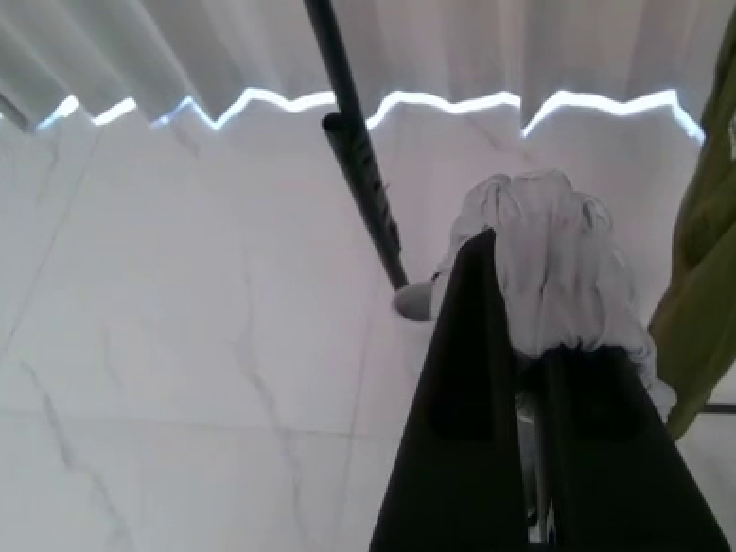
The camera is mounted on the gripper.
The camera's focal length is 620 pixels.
What depth does the camera see the point at 169,331 at?
(A) 2.3 feet (B) 4.6 feet
=> (B)
Does the point at 345,138 fall at a range of less than 1 foot from the camera?
(A) No (B) Yes
=> (A)
dist the point at 648,256 to the point at 169,331?
(A) 2.1 feet (B) 1.2 feet (C) 3.5 feet (D) 5.8 feet
=> (C)
The point at 606,116 vs the point at 648,256: how much deeper into the scene is the first?
(A) 1.0 feet (B) 1.7 feet (C) 0.6 feet (D) 0.4 feet
=> (C)
